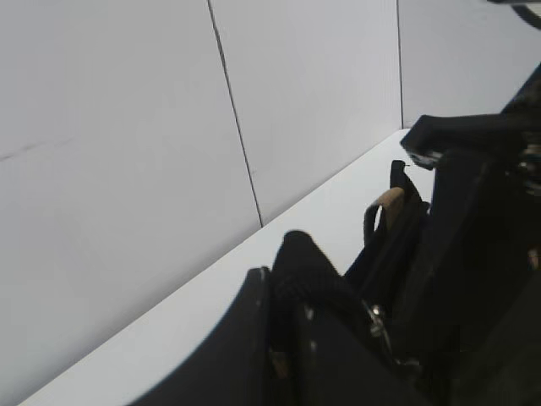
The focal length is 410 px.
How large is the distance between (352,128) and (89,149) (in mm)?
439

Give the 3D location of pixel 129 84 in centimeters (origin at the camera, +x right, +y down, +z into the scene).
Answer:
(-13.7, -10.2, 40.7)

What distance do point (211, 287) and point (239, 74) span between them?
25.7 centimetres

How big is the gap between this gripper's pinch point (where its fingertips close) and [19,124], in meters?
0.33

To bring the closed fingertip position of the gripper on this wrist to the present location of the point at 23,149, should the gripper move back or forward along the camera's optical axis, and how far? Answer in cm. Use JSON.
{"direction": "forward", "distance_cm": 23.7}

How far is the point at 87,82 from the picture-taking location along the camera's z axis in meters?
0.38

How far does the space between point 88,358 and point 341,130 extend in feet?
1.56

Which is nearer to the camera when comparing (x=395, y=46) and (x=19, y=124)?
(x=19, y=124)

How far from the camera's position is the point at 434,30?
0.69 metres

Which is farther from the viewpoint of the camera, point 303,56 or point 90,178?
point 303,56

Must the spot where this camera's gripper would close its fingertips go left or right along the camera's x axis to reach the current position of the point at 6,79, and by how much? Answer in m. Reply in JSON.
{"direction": "left", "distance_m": 0.214}

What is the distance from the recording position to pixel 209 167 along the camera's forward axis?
1.654ft

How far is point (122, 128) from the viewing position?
0.41 m

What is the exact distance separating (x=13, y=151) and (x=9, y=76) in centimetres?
6.1

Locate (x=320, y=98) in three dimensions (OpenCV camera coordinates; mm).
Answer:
(75, -135, 621)

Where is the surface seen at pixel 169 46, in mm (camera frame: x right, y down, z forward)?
(-103, -145, 426)

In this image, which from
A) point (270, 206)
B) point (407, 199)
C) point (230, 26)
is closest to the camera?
point (407, 199)

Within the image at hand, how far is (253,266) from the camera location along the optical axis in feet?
1.71

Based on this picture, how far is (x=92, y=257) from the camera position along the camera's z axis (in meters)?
0.43

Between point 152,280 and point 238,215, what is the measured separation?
140mm

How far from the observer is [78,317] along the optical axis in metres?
0.43

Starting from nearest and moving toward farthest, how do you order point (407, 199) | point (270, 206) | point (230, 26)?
point (407, 199)
point (230, 26)
point (270, 206)

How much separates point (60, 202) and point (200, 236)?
178 mm

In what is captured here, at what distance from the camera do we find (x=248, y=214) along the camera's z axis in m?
0.57

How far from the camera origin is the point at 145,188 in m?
0.45

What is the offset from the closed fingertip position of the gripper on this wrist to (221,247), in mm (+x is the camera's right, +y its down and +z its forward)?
(-69, 43, 436)

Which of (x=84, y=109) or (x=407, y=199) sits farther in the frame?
(x=84, y=109)
